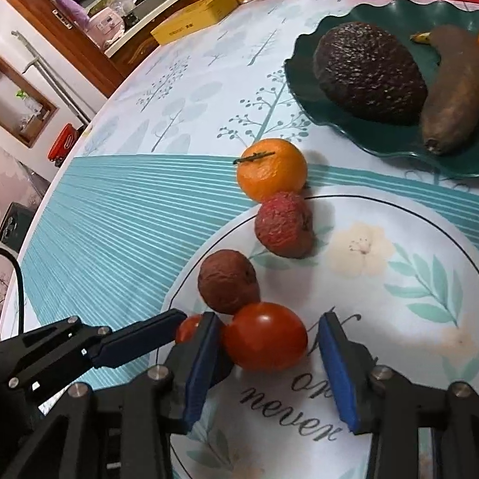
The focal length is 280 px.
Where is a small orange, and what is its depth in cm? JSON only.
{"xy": [281, 170], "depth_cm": 13.9}
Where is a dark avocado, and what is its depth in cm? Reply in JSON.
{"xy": [364, 69], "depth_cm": 12.1}
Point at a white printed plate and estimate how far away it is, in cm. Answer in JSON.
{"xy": [271, 454], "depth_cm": 10.9}
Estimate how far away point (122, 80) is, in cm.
98.9
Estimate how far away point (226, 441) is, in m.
0.120
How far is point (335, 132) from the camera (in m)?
0.172
